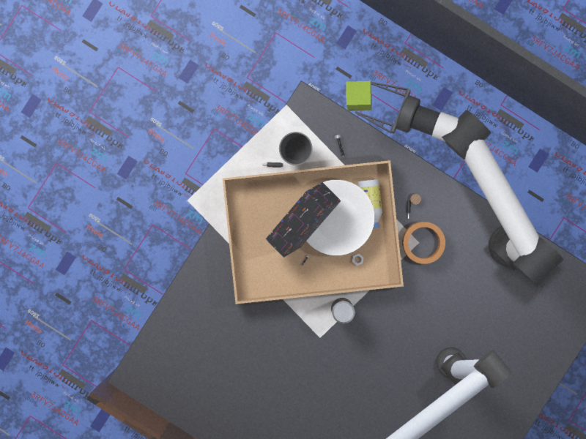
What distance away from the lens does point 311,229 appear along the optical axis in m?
3.874

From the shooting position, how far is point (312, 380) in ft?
13.176

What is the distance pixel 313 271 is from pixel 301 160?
0.893 feet

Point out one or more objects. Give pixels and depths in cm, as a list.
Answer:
- box (302,219): 383.4 cm
- cup (295,148): 400.1 cm

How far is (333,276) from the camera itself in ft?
13.147

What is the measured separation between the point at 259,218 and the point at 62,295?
3.019 feet

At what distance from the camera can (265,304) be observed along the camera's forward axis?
4013 mm

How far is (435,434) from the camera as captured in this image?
401.7 cm

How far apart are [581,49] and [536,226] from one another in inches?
20.29

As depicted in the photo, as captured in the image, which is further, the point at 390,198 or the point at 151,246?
the point at 151,246

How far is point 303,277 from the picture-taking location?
13.148ft

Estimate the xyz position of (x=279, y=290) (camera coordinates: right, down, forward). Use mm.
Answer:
(-33, 172, 4008)

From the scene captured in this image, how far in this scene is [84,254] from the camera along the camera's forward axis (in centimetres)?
469.1

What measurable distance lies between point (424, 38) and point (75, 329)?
1278 mm

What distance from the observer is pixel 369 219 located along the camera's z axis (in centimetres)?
394.9

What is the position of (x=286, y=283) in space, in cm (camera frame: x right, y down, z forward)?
(-1.7, 15.5, 400.8)

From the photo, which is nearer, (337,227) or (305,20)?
(337,227)
